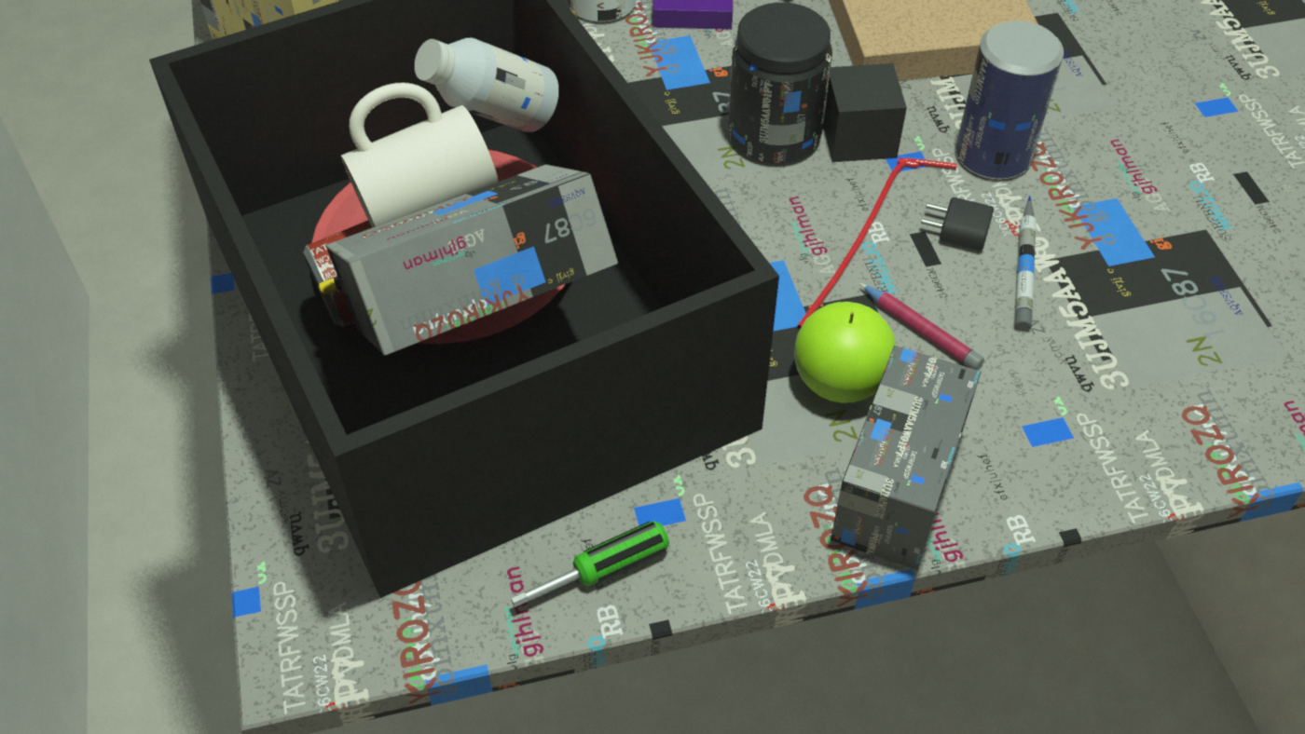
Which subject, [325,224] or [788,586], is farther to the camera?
[325,224]

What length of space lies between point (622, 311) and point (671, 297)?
4.9 cm

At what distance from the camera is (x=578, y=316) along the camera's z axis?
1077mm

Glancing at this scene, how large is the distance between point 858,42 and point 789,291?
28.3 centimetres

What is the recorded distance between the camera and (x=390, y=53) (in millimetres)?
1098

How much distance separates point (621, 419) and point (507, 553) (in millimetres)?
129

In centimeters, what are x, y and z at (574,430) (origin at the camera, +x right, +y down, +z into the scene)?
(-5.1, 4.2, 89.4)

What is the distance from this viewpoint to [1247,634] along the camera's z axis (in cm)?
166.4

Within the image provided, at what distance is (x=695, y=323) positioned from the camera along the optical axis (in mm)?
873

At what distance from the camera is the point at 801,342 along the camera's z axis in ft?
3.29

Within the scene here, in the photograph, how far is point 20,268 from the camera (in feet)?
5.82

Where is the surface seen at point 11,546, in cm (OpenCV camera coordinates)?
(-71.7, 20.1, 153.5)

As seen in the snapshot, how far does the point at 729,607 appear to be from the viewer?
0.92 meters

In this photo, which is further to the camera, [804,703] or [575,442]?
[804,703]

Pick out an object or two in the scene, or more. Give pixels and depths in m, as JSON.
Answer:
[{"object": "screwdriver", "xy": [607, 559], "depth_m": 0.920}]

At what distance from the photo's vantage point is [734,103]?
115.9 cm

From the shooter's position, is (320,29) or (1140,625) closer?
(320,29)

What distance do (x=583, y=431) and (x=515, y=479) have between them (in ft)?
0.18
